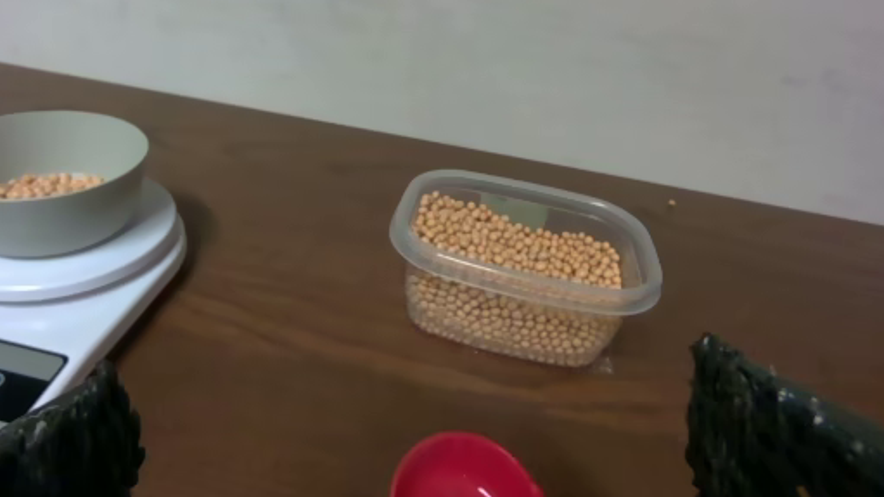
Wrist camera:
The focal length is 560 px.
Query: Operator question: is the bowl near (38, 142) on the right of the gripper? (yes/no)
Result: no
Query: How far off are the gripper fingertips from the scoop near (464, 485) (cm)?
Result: About 18.4 cm.
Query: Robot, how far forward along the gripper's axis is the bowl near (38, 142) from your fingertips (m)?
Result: About 0.282 m.
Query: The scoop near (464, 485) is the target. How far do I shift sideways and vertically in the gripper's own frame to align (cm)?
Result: Right by 3.0 cm, down by 14.6 cm.
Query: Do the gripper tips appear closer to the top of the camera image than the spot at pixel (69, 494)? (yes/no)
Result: Yes.
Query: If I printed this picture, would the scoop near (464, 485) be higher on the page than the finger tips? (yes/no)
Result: No.
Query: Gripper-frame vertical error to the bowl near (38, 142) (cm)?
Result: Down by 4.1 cm.
